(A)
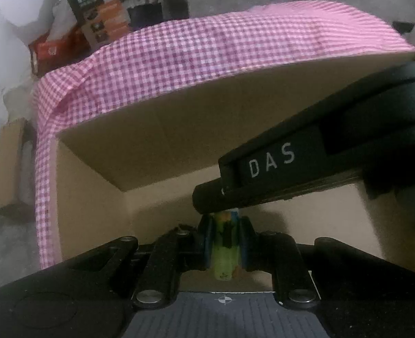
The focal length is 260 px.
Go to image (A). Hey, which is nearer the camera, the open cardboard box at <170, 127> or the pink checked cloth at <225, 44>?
the open cardboard box

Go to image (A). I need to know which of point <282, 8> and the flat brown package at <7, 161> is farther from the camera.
the flat brown package at <7, 161>

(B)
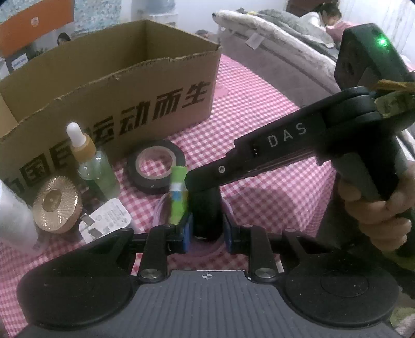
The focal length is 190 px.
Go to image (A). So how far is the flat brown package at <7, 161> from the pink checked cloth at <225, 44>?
30.0 inches

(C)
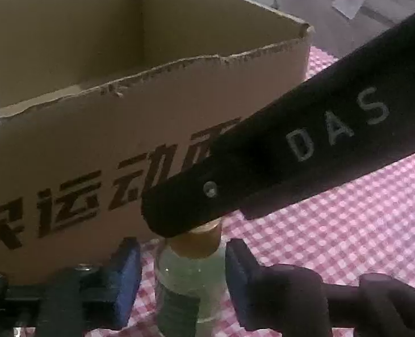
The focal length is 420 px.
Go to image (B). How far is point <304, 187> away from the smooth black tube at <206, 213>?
5.9 inches

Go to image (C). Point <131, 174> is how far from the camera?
8.3 inches

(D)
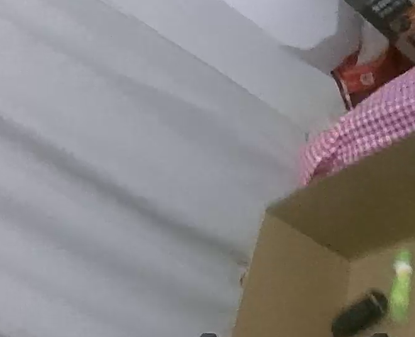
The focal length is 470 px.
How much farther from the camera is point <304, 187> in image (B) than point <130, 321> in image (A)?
6.9 inches

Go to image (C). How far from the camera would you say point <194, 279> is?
5.9 inches

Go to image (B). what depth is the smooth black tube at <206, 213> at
5.7 inches

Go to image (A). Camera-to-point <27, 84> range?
39.8 inches

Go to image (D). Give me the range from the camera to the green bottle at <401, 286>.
14.6 inches

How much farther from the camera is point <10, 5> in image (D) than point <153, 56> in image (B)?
39.5 inches

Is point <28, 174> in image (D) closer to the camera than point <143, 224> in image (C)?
no

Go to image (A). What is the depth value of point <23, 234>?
29.5 inches

